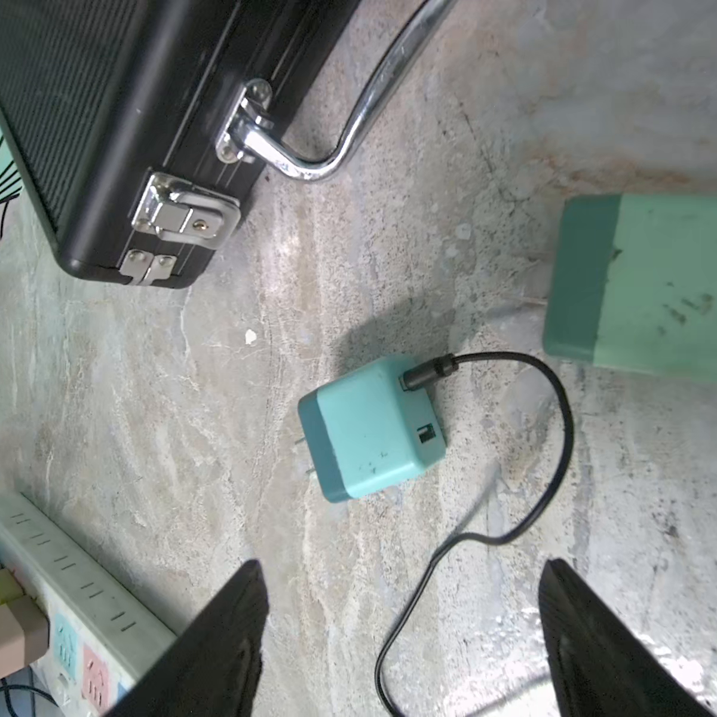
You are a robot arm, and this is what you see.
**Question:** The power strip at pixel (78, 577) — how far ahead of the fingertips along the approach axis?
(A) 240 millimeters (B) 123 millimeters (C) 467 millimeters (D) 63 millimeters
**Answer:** B

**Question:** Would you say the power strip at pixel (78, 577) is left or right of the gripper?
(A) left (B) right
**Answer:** A

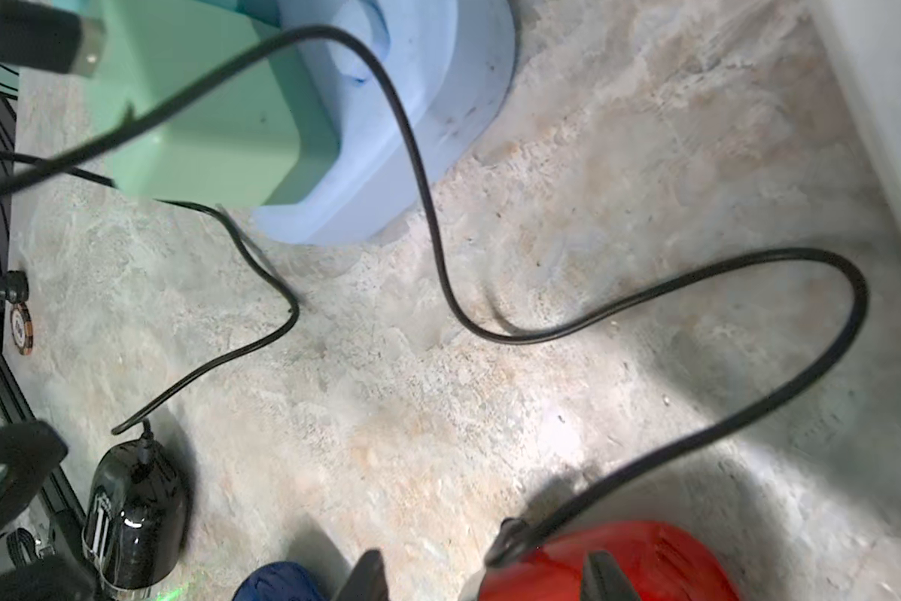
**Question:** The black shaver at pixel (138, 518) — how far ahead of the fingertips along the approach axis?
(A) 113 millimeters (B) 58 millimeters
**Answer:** A

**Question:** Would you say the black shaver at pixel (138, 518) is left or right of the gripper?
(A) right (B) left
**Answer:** B

